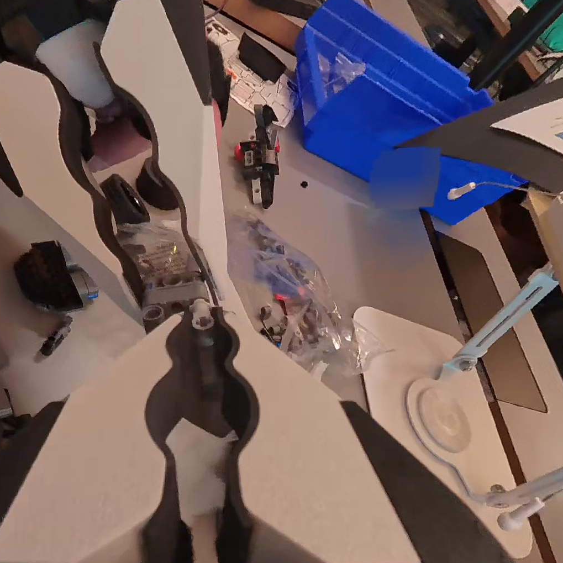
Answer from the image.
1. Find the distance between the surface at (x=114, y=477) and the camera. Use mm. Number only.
68
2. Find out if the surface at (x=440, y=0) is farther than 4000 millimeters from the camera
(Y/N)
Y
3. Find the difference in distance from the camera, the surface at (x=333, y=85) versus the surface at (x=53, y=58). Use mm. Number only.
494
